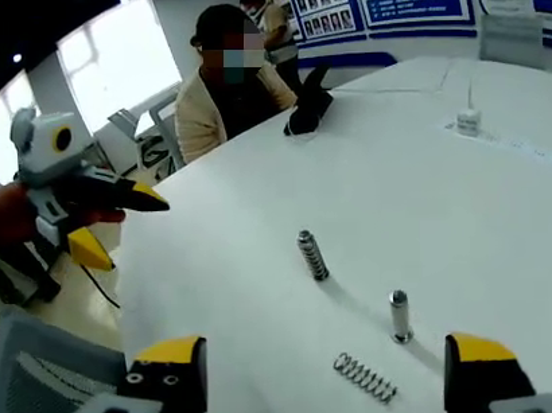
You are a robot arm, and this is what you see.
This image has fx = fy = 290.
between the loose spring near (364, 377) and pixel (490, 207) which is further from camera
pixel (490, 207)
So how far away from us is the bare pin near (399, 315) in this picture, in millimeters?
~161 mm
I want to know how far pixel (135, 319) is from the dressed pin near (313, 254). Report lengths in millimeters.
~255 mm
Depth of the dressed pin near (313, 254) from the viewer, in millimeters?
~246 mm
